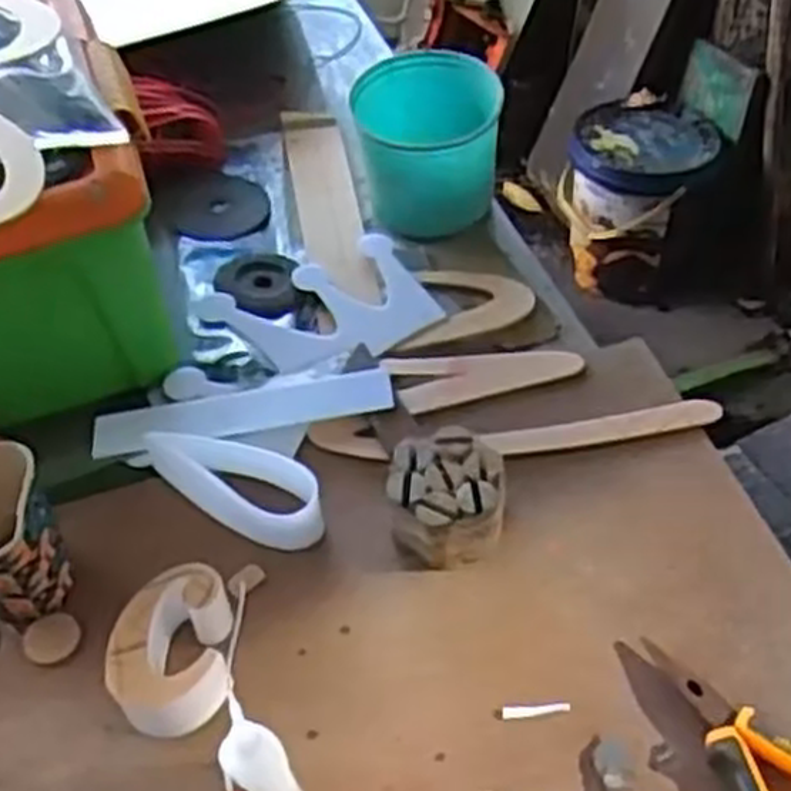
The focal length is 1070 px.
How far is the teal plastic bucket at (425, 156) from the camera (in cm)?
90.2
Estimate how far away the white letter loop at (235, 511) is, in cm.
71.2
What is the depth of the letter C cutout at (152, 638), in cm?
62.6
